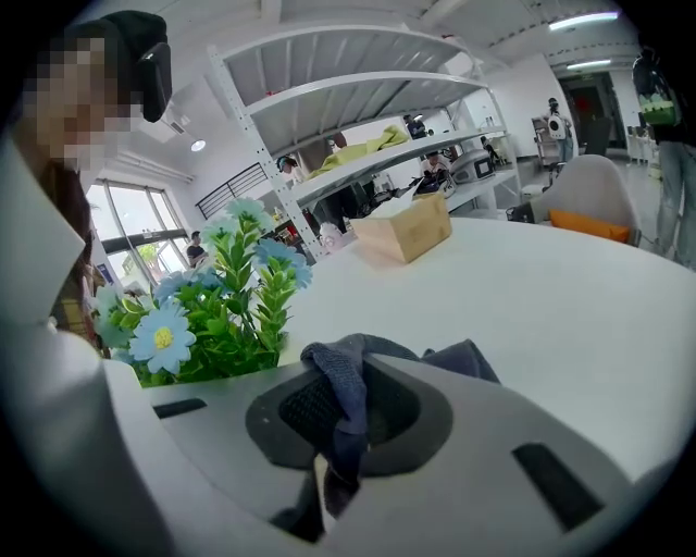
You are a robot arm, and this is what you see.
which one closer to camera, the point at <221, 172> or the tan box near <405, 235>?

tan box near <405, 235>

